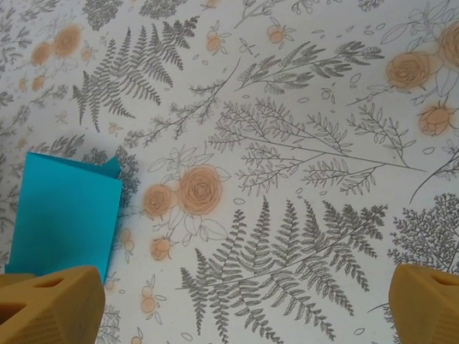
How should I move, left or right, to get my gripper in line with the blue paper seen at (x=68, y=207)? left
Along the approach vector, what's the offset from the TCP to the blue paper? ~6.5 inches
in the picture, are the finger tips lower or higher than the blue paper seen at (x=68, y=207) lower
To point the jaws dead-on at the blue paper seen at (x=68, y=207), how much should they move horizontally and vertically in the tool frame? 5.8 inches left and 3.4 inches down
